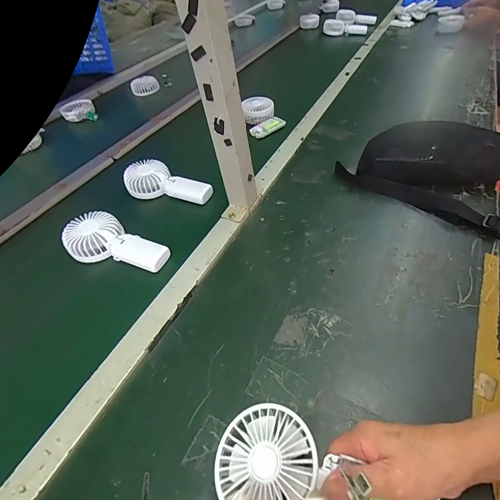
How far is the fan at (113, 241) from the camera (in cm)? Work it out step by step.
Edge pixels: (61, 233), (168, 248)
Physical size: about 18.2 cm
Apparent size = sqrt((168 - 61)^2 + (248 - 233)^2) = 108 px
Focal length: about 300 px
Depth = focal length * physical size / apparent size = 300 * 18.2 / 108 = 50.6 cm
